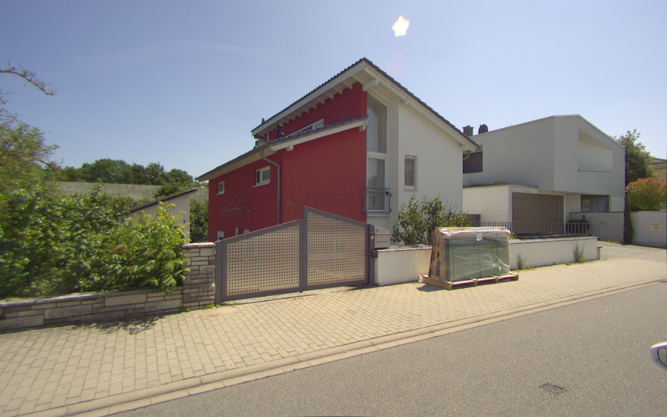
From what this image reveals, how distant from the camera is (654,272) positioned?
938 centimetres

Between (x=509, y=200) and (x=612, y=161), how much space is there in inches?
440

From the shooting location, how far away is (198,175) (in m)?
18.9

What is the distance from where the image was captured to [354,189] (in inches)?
483

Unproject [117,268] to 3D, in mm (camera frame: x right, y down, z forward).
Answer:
(-3150, 788, 4929)

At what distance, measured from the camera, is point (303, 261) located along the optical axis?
646 cm

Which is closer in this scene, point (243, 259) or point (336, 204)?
point (243, 259)

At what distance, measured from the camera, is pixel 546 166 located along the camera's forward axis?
62.9ft

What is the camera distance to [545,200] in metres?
20.2

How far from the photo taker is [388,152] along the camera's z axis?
13.1 metres

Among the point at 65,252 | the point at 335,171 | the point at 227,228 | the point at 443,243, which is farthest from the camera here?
the point at 227,228

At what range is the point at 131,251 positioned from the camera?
5444 mm

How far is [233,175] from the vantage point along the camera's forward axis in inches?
604

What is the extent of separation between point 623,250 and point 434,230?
40.4 feet

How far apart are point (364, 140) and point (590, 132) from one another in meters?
17.8

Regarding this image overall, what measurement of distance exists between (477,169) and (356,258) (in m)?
19.7

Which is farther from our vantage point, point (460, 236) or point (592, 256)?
point (592, 256)

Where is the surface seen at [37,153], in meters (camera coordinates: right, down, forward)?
(-5.53, -1.02, 6.34)

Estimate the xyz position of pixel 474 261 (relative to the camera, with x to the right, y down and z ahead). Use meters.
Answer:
(3.14, 1.11, 7.77)

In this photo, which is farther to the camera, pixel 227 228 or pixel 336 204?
pixel 227 228

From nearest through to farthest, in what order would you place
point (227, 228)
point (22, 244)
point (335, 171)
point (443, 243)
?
1. point (22, 244)
2. point (443, 243)
3. point (335, 171)
4. point (227, 228)

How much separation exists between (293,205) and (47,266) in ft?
22.2

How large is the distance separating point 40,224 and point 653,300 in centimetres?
1041
